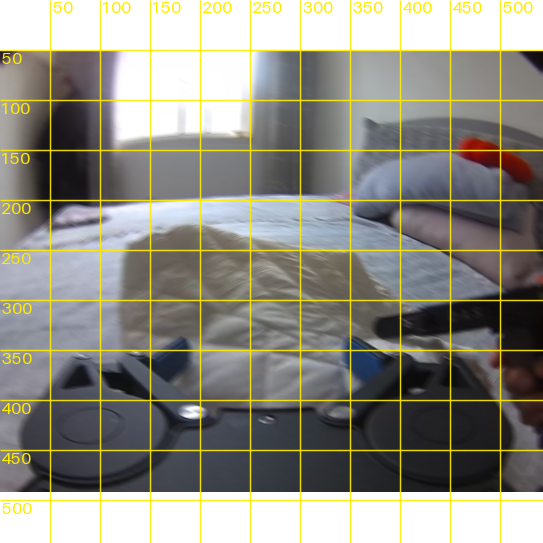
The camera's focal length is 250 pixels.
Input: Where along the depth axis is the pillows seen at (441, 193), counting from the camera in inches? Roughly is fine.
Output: 25 in
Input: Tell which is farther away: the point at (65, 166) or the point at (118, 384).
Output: the point at (65, 166)
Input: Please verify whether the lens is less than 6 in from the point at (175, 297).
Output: no
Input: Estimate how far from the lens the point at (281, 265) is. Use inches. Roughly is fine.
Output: 8 in
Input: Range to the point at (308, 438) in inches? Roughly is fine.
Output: 2 in
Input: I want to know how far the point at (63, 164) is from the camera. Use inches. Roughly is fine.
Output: 56 in
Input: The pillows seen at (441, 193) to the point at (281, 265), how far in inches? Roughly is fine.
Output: 29 in
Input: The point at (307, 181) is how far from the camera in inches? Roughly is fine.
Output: 101 in
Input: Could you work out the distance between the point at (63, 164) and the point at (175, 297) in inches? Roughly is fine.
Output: 90 in
